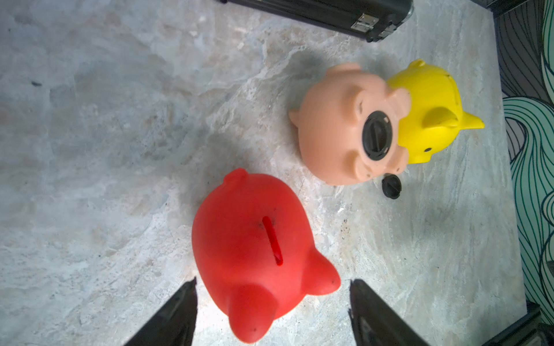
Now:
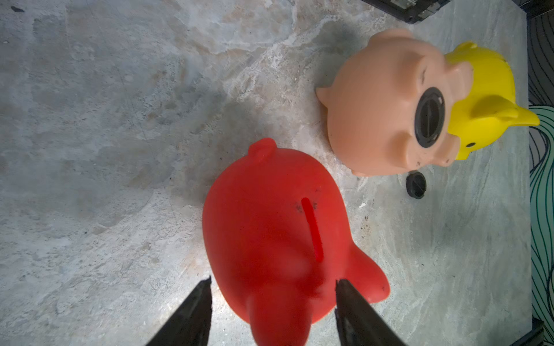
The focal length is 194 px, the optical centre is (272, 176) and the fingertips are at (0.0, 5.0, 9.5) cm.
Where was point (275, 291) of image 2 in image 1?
[244, 290]
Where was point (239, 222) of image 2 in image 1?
[217, 238]
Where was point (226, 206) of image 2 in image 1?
[207, 226]
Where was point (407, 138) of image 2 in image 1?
[356, 156]
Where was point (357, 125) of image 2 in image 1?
[319, 145]
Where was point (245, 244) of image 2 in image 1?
[222, 255]
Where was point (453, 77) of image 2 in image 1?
[393, 101]
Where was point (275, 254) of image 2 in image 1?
[244, 262]
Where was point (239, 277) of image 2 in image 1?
[220, 282]
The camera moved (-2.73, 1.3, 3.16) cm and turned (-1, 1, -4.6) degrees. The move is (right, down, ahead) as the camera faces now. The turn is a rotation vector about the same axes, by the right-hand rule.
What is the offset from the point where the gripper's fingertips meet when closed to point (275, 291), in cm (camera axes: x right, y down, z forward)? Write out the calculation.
Same point in image 1: (244, 290)
Lens distortion: small
Corrected for the turn = (244, 290) rotated by (1, -1, 4.6) degrees = (232, 283)
Parallax in x = 232 - 275 = -43 px
Pixels from centre = 232 - 272 = -40 px
Depth = (focal length · move right - pixels from centre · move ahead) / parallax = (194 · (-2.73) - (-40) · 3.16) / (-43) = (-529.62 - (-126.4)) / (-43) = -403.22 / (-43) = 9.4 cm
Right of the camera ≈ 0.1 cm
Down from the camera ≈ 5.2 cm
From the fingertips = (right, down, depth) - fingertips = (0.1, 5.2, 9.4) - (0.0, 5.0, 9.5) = (0.1, 0.2, -0.1) cm
Between the fingers? yes
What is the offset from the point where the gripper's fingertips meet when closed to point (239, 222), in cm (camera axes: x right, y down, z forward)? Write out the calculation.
Same point in image 1: (217, 238)
Lens distortion: small
Corrected for the turn = (217, 238) rotated by (1, -1, 4.6) degrees = (209, 230)
Parallax in x = 209 - 239 = -30 px
Pixels from centre = 209 - 272 = -63 px
Depth = (focal length · move right - pixels from centre · move ahead) / parallax = (194 · (-2.73) - (-63) · 3.16) / (-30) = (-529.62 - (-199.08)) / (-30) = -330.54 / (-30) = 11.0 cm
Right of the camera ≈ -1.9 cm
Down from the camera ≈ 2.4 cm
From the fingertips = (right, down, depth) - fingertips = (-1.9, 2.4, 11.0) - (0.0, 5.0, 9.5) = (-1.9, -2.6, 1.5) cm
Between the fingers? no
